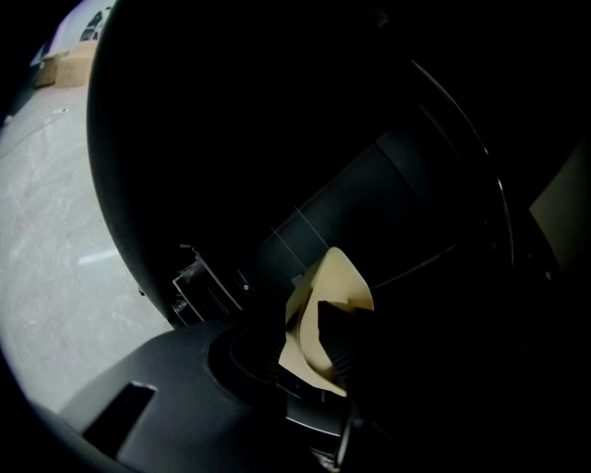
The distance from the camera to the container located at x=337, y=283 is 185 mm.
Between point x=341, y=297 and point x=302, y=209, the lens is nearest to point x=341, y=297.
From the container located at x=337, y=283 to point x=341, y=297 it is 25 mm.
